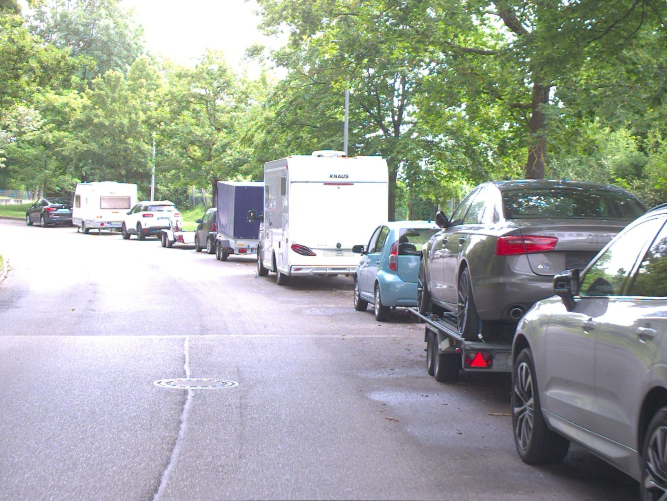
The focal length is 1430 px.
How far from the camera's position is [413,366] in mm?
15005

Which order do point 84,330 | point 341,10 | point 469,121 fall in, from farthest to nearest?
1. point 469,121
2. point 341,10
3. point 84,330

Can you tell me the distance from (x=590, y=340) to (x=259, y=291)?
21767mm

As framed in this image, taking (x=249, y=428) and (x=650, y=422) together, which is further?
(x=249, y=428)

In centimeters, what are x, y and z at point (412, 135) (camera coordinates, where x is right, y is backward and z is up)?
(239, -4327, 344)

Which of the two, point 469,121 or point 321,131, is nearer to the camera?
point 469,121

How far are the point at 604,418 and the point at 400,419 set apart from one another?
13.1 feet

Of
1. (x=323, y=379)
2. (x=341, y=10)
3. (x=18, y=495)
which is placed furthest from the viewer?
(x=341, y=10)

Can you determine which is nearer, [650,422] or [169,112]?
[650,422]

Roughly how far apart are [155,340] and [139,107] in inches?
2390

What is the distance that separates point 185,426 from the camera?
10507 mm

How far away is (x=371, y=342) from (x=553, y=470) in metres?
9.07

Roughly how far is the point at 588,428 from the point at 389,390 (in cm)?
537

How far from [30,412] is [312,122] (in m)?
33.9

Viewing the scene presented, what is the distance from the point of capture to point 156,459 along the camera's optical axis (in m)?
9.13

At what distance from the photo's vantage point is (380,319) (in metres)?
22.2

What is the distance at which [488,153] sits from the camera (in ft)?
138

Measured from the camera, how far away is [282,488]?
8254 millimetres

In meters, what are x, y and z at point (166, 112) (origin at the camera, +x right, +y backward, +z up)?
(-7.66, -65.48, 6.31)

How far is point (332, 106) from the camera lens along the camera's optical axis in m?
41.0

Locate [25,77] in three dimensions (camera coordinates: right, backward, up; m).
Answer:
(-5.77, -26.72, 3.22)

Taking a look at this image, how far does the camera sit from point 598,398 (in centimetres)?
739

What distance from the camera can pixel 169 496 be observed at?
26.3ft
